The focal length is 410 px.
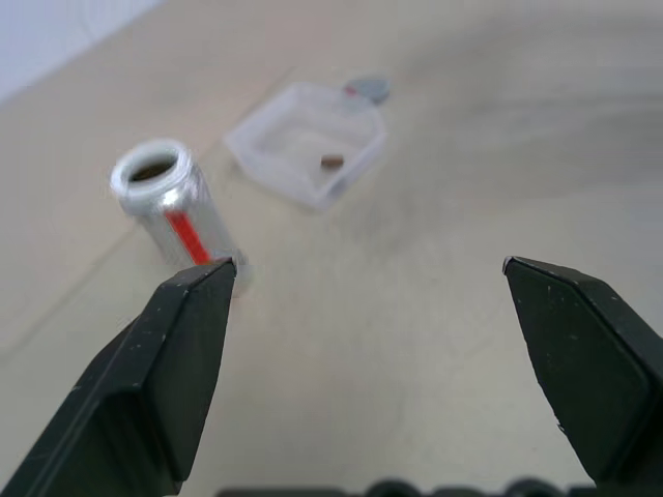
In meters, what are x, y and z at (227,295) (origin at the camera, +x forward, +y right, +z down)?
(0.100, -0.026, 0.011)

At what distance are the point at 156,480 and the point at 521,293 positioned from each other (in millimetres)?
84

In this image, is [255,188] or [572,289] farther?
[255,188]

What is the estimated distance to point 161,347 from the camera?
0.205 ft

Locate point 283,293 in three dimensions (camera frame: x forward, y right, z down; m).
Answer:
(0.296, -0.037, 0.031)

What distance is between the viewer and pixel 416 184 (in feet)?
1.139

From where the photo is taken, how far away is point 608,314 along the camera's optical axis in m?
0.068

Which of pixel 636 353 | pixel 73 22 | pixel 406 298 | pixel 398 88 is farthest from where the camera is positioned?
pixel 73 22

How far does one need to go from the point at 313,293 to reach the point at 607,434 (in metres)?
0.235

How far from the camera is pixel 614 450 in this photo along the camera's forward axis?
0.065 metres

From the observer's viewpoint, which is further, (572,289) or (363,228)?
(363,228)

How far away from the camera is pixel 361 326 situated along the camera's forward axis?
0.891 feet

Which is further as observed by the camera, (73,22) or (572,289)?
(73,22)

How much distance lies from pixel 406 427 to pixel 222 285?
16.9 centimetres

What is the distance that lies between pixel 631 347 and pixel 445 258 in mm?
237

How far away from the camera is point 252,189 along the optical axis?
363 millimetres

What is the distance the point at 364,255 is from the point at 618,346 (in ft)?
0.812

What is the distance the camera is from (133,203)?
0.224 m

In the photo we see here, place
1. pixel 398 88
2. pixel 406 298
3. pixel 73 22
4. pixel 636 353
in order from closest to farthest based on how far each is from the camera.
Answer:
pixel 636 353 → pixel 406 298 → pixel 398 88 → pixel 73 22

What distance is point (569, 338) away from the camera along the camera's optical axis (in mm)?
77

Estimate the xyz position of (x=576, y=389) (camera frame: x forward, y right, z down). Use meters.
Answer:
(0.075, 0.045, 0.026)

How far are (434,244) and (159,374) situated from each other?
26.6 cm

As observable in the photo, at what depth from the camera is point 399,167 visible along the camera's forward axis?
0.363 meters
